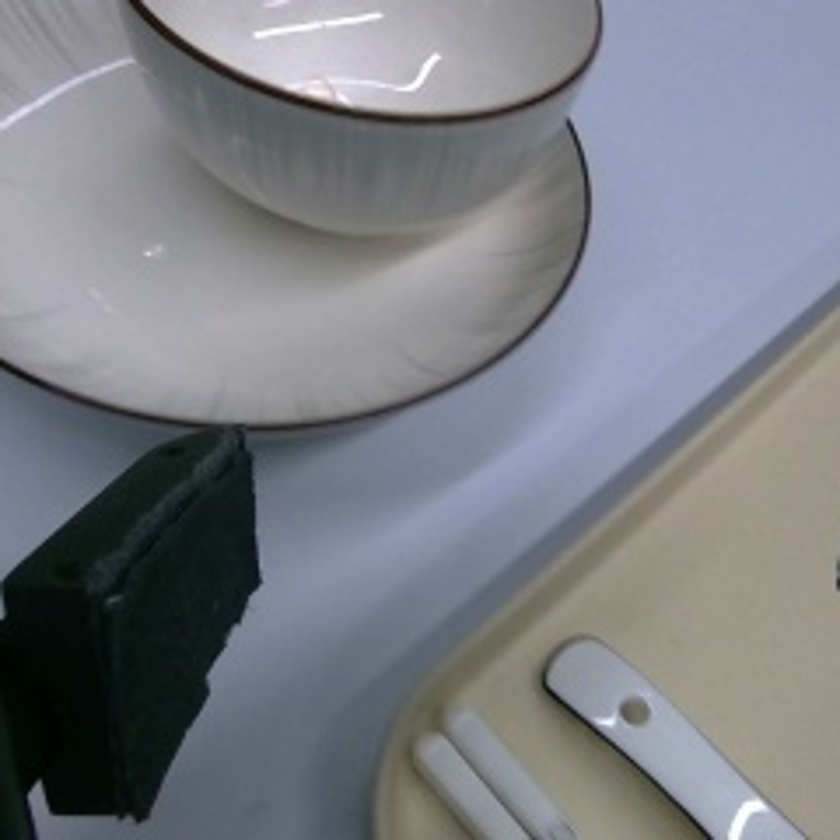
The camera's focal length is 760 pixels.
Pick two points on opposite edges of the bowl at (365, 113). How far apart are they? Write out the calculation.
True span ≈ 8.9 cm
Edges: (162, 117), (565, 117)
Span in pixels = 565 − 162 = 403 px
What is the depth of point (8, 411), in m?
0.18
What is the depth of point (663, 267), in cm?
25.7
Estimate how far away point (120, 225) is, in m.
0.21
